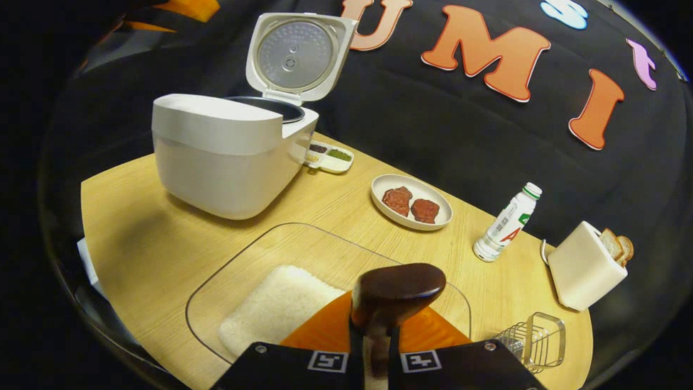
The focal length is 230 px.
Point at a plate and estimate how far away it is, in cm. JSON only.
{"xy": [389, 181], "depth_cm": 58.0}
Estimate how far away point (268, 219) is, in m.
0.346
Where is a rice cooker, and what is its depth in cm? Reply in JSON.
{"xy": [215, 132], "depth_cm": 18.4}
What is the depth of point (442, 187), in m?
0.743
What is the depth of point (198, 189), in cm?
23.2
